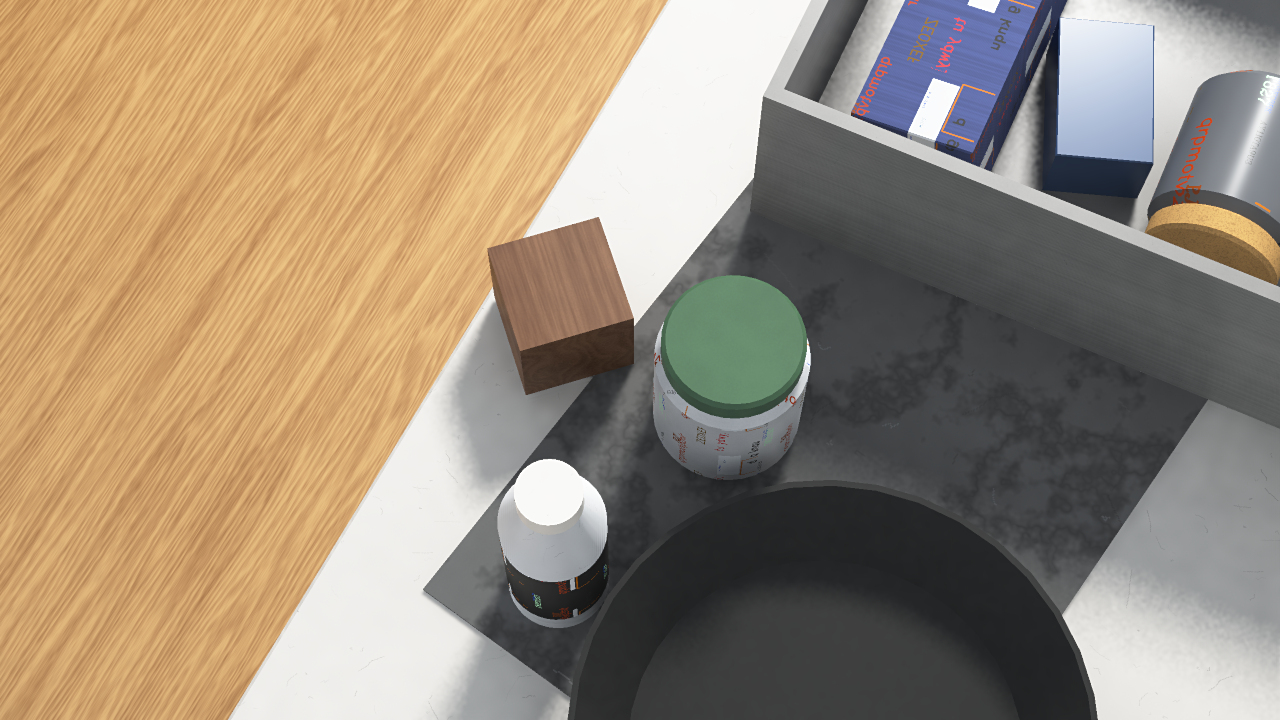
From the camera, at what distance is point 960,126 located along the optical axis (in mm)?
1027

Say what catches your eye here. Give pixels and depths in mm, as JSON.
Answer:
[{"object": "bottle", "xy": [554, 544], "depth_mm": 916}, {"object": "block", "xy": [1099, 108], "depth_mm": 1074}]

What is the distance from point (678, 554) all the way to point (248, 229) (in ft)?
3.642

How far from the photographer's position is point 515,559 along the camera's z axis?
93.1 cm

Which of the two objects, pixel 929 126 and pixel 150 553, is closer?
pixel 929 126

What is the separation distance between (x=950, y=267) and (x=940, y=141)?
0.223ft

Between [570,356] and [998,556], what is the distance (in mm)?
227

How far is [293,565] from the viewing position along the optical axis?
1878mm

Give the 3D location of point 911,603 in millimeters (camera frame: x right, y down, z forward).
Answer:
(131, 117, 1013)

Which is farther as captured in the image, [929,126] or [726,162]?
[726,162]

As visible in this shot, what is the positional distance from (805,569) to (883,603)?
1.60 inches

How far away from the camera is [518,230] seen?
2.007 m

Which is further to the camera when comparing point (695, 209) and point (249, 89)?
point (249, 89)

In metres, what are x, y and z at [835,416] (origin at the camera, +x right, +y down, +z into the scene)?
(0.098, 0.028, 1.054)

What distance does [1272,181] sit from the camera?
102.1 centimetres

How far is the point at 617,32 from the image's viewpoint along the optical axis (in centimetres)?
209.1

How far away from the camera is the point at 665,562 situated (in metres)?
0.987

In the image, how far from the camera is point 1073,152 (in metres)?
1.064
